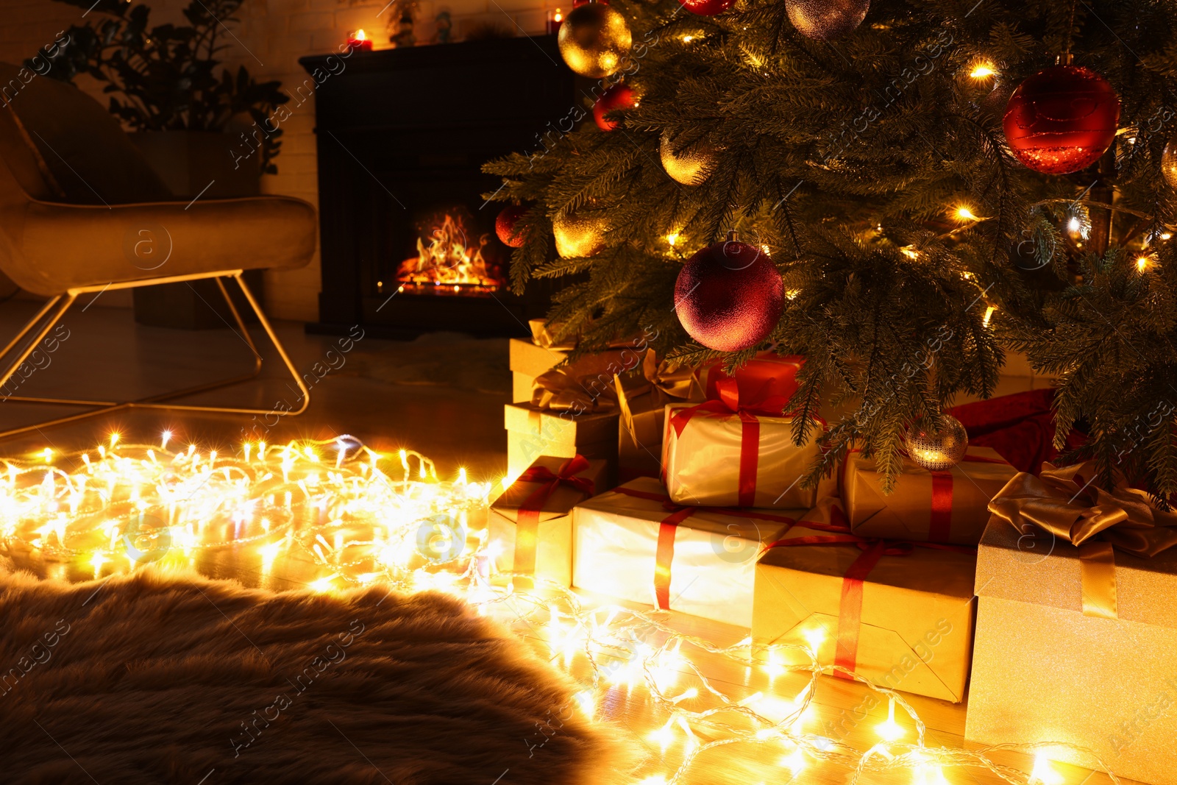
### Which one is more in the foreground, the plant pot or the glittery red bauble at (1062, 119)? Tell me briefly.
The glittery red bauble, it seems.

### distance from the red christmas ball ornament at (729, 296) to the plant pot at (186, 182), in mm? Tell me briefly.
Straight line: 2250 millimetres.

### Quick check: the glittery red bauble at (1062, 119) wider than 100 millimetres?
No.

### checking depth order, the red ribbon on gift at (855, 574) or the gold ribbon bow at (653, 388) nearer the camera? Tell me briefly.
The red ribbon on gift, I think.

